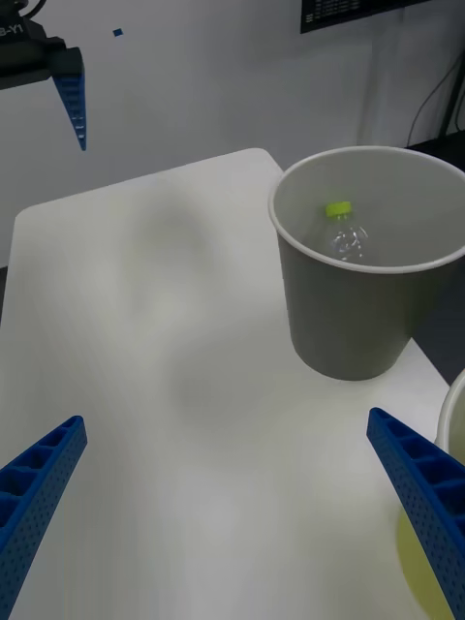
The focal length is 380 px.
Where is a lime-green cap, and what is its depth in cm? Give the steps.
Pixel: (338, 208)
Edges: (325, 212), (351, 206)
Size in pixels = sqrt((351 - 325)**2 + (212 - 206)**2) = 27 px
Real size ~ 3.1 cm
Depth = focal length * real size / size in pixels = 380 * 3.1 / 27 = 43.6 cm
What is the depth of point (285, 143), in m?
1.948
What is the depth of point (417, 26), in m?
1.728
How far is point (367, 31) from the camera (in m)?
1.672
